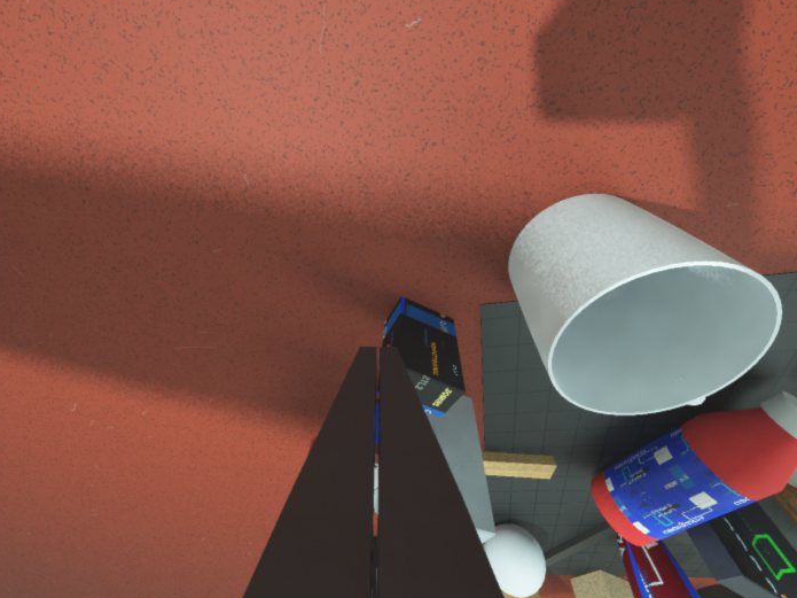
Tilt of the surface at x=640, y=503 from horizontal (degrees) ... 58 deg
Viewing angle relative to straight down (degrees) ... 34 deg
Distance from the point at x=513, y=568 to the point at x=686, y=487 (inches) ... 6.7 in
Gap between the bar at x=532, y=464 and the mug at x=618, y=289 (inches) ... 5.5 in
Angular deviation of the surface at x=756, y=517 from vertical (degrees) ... 0 deg
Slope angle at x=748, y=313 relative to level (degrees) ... 90 deg
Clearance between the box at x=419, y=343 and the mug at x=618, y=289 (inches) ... 1.5 in
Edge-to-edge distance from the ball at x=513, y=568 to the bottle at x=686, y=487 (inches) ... 3.7 in
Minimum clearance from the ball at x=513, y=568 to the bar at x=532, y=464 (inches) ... 3.3 in
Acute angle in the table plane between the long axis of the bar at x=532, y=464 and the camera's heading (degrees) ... 88 deg
